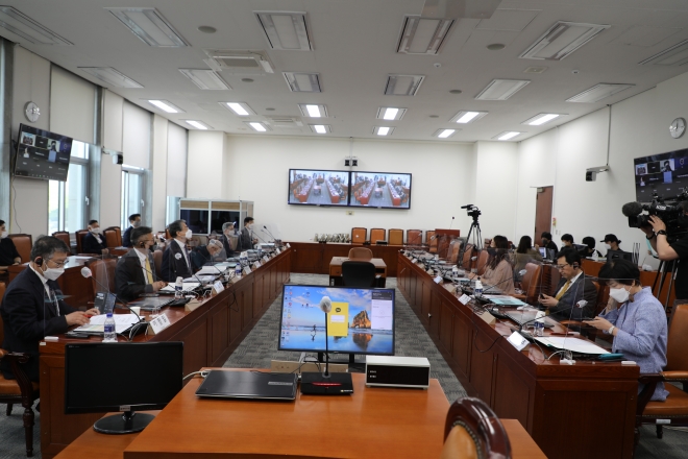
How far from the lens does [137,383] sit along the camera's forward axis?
1.79 m

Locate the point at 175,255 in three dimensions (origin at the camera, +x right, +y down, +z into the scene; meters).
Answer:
(-1.68, 0.25, 4.50)

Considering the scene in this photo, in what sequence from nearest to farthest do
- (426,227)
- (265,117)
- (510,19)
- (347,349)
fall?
(347,349) < (510,19) < (265,117) < (426,227)

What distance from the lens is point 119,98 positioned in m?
8.29

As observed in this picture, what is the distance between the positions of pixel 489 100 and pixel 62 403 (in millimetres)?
7004

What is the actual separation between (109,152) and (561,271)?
24.9 ft

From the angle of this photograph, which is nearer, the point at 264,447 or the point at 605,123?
the point at 264,447

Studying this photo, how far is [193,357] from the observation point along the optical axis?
10.5ft

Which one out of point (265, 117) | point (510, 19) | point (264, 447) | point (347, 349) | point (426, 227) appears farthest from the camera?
point (426, 227)

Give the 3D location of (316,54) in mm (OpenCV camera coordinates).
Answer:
(-336, -2122, 5484)

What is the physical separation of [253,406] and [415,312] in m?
5.09

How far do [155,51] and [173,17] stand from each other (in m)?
1.25

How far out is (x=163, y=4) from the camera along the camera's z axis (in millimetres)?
4230

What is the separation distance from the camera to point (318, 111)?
8.79m

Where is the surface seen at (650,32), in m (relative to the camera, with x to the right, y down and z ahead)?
(3.05, -1.95, 4.49)

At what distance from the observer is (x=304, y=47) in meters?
5.19

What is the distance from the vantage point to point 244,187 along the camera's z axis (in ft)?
39.6

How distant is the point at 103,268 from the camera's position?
3.04m

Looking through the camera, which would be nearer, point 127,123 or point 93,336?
point 93,336

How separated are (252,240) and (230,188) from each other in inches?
172

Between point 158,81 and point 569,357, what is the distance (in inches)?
272

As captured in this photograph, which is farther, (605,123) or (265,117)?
(265,117)

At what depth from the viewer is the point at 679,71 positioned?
5.66 metres
